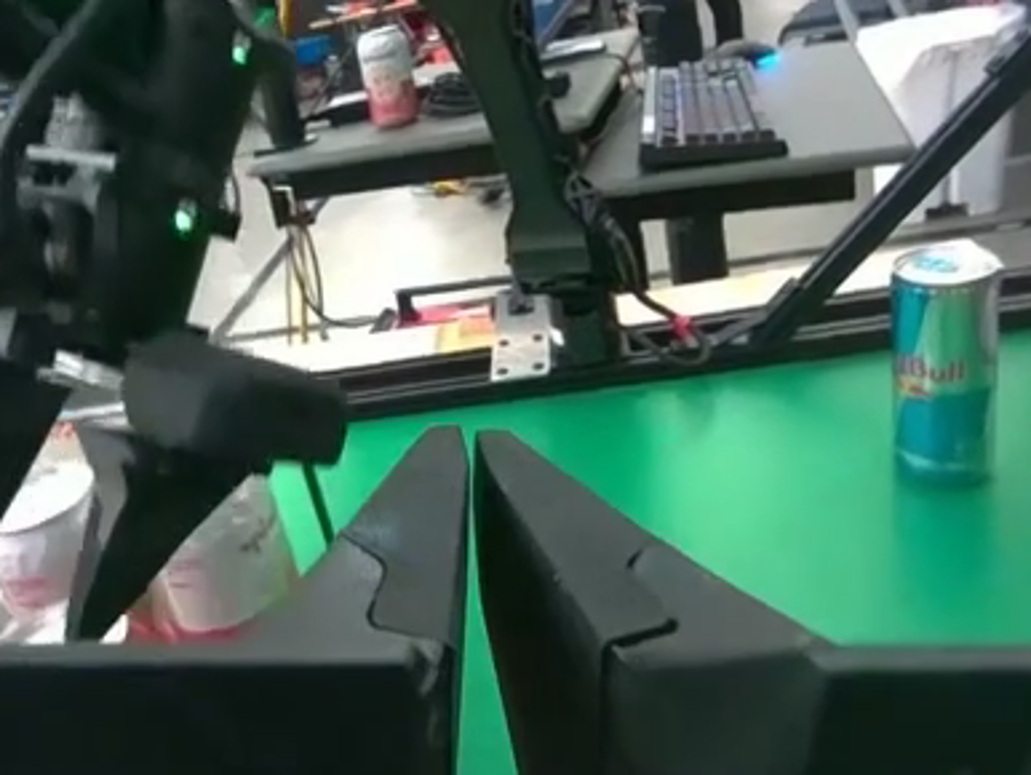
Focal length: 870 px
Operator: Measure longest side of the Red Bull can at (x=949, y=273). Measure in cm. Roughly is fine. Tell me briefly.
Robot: 14 centimeters or so.
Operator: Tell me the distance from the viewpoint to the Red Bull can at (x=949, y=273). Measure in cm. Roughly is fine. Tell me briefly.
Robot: Roughly 47 centimeters.
